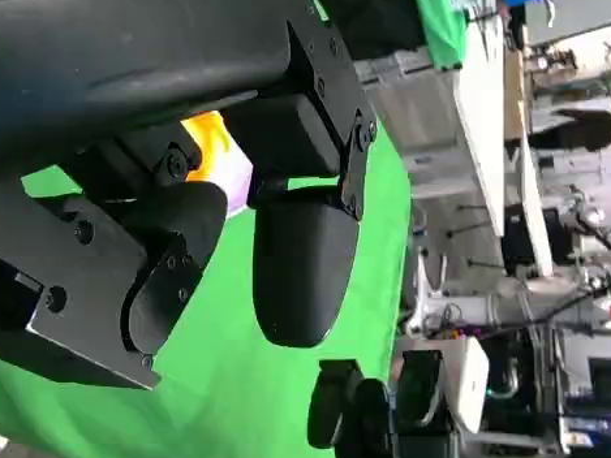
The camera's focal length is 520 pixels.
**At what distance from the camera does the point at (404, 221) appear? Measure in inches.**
Roughly 36 inches.

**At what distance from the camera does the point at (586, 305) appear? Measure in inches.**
Roughly 93 inches.

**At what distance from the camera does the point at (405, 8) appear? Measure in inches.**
Roughly 41 inches.

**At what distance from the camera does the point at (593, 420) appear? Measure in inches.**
Roughly 110 inches.

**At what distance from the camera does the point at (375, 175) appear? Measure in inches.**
Roughly 32 inches.

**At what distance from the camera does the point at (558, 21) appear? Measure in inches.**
Roughly 52 inches.

